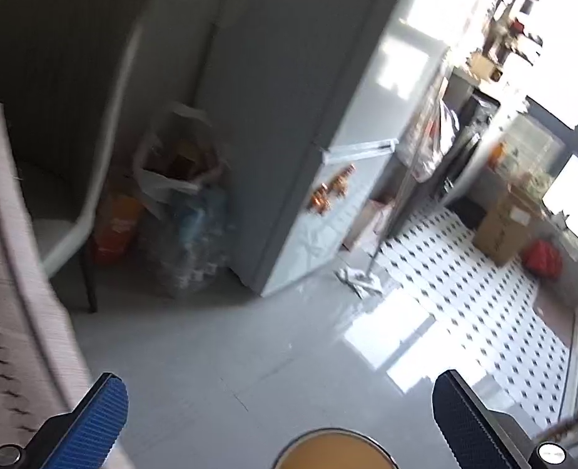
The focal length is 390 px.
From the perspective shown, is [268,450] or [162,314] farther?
[162,314]

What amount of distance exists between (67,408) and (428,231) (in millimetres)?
2254

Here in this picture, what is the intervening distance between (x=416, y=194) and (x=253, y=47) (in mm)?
1084

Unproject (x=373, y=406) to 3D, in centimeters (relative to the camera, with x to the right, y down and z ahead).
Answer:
(27.4, 54.5, 112.7)

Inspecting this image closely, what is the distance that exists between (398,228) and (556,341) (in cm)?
129.8

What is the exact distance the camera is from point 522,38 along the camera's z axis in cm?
217.0

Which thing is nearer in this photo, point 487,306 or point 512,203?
point 487,306

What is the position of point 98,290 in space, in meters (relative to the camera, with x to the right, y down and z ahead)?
(-0.581, 0.162, 1.065)

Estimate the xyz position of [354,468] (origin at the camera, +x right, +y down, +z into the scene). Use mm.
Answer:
(120, 407, 580)

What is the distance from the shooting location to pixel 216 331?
113.1 cm

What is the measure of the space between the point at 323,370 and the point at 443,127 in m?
1.056

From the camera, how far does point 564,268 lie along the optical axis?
2.345m

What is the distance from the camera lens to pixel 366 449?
56.2cm

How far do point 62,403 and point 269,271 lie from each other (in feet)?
3.411

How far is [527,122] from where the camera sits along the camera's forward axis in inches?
96.62

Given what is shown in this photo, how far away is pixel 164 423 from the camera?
848 mm

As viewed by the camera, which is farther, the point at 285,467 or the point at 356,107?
the point at 356,107

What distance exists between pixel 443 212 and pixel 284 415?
6.597 ft

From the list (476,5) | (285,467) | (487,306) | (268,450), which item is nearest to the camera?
(285,467)

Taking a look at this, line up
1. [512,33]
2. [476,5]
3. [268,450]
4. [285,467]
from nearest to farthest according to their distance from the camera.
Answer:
[285,467] → [268,450] → [476,5] → [512,33]

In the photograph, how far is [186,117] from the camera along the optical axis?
1.104 m

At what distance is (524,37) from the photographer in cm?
215.5

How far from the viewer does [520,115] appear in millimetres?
2472
